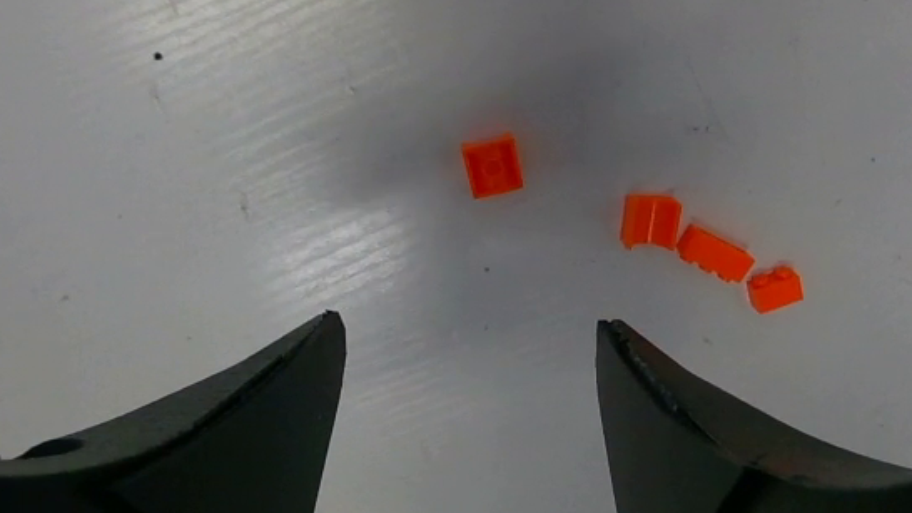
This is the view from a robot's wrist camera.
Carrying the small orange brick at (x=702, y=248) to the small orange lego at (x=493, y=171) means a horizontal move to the left in the frame.
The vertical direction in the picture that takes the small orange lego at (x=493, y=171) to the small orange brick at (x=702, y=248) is down.
